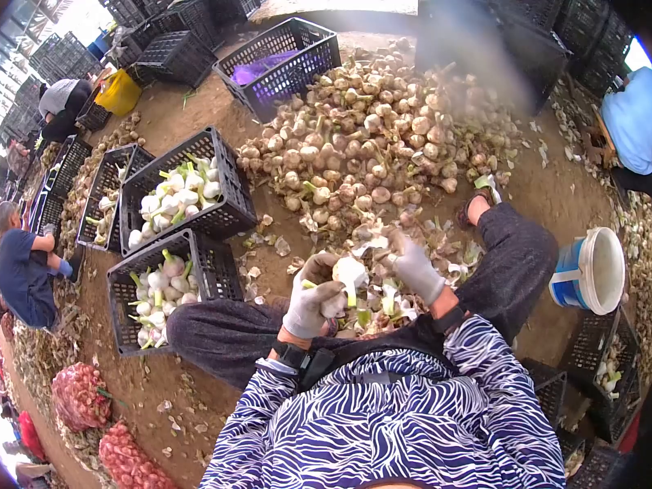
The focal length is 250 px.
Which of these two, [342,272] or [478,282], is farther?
[478,282]

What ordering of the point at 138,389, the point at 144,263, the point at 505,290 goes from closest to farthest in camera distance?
the point at 505,290
the point at 144,263
the point at 138,389

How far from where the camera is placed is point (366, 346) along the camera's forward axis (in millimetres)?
378

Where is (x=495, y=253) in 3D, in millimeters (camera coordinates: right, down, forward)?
(330, 18, 402)

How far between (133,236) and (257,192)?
45.8 cm

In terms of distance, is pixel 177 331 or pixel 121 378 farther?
pixel 121 378

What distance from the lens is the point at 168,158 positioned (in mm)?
674

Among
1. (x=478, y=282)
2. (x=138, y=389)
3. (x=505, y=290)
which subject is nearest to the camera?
(x=505, y=290)

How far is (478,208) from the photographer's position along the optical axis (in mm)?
632

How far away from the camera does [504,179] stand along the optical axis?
706 millimetres

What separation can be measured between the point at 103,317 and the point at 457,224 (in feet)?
5.030

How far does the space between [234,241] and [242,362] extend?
19.22 inches

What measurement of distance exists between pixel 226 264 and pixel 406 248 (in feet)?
1.830

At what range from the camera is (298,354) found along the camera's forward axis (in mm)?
364

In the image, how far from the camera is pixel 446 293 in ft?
1.169

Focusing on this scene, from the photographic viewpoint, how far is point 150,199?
2.073ft

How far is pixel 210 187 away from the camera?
66.7 centimetres

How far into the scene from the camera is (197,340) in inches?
14.32

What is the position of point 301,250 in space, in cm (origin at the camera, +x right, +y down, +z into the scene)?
(-7.6, 1.9, 77.3)

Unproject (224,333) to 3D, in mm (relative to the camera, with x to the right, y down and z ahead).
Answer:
(-175, 155, 390)

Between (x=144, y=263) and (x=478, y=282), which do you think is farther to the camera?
(x=144, y=263)

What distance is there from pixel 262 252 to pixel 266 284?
10.5cm

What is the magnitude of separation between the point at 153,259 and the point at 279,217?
430 mm
